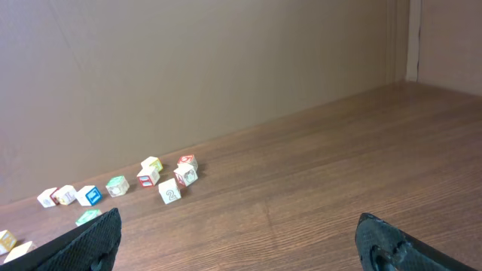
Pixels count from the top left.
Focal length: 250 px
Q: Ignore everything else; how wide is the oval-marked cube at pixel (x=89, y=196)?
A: The estimated width of the oval-marked cube at pixel (x=89, y=196) is 1.8 in.
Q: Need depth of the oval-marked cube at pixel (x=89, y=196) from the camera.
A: The distance between the lens and the oval-marked cube at pixel (x=89, y=196) is 19.5 in.
